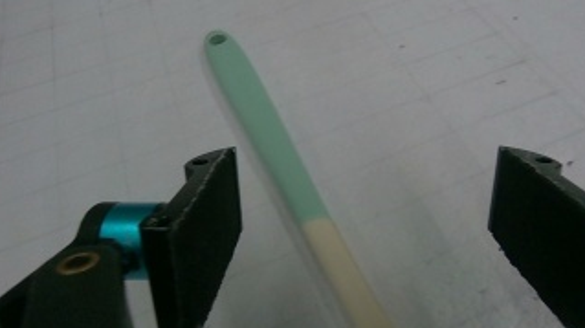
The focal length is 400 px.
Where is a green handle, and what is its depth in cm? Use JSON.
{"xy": [239, 81], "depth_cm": 16.8}
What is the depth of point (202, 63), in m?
0.18
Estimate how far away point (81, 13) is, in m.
0.20
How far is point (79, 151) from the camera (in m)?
0.15
